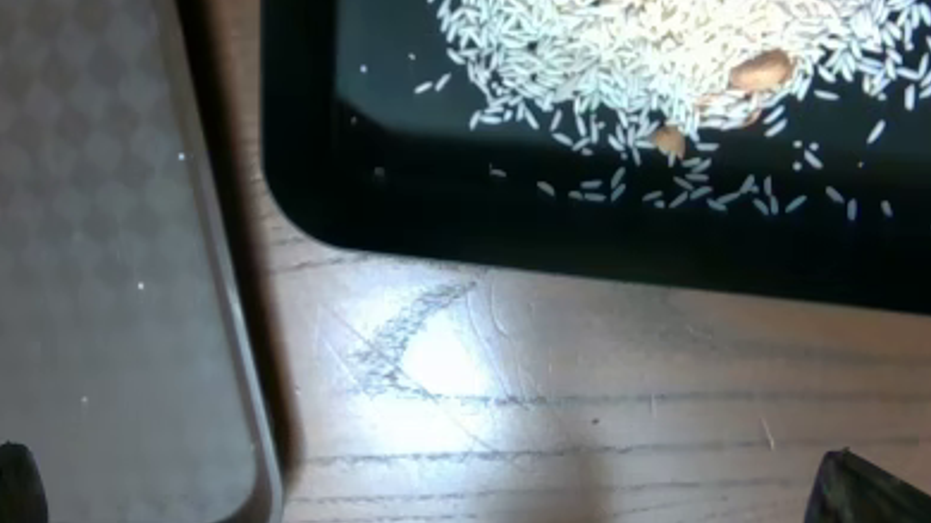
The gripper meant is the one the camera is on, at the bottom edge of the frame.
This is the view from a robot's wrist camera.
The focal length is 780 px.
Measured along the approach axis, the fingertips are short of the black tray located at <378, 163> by 16 cm.
